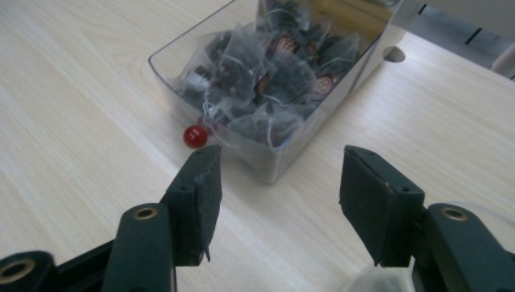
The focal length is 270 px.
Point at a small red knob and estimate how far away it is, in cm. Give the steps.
Location: (196, 133)
Endpoints: (184, 136), (207, 136)
Apparent span = 207 − 184 = 23 px
Actual span ≈ 1.6 cm
Depth = focal length × actual span ÷ apparent span = 270 × 1.6 ÷ 23 = 18.8 cm
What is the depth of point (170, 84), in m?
0.205
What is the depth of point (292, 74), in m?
0.220
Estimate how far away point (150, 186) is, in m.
0.198
